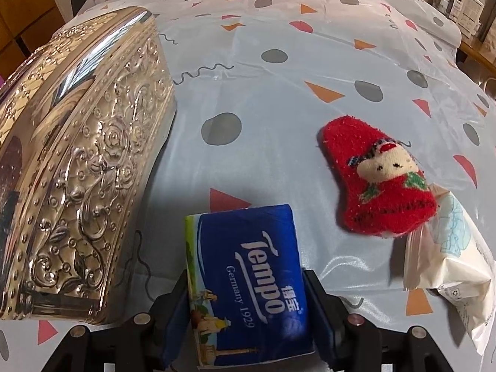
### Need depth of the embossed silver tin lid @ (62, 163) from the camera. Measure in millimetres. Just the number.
62

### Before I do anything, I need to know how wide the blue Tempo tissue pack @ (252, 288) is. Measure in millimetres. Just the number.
48

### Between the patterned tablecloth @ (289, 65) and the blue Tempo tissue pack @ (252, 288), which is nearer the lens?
blue Tempo tissue pack

